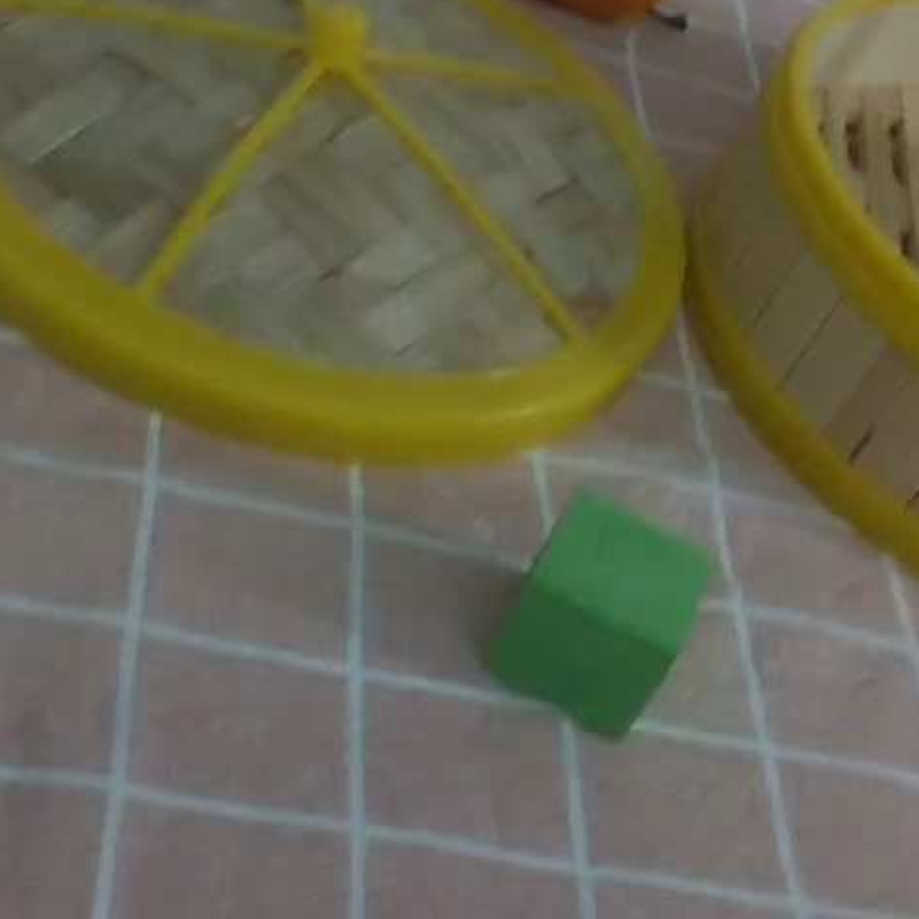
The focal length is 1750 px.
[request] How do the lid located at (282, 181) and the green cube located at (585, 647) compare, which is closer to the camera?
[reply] Pretty sure it's the green cube.
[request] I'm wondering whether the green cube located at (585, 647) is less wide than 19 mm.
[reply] nope
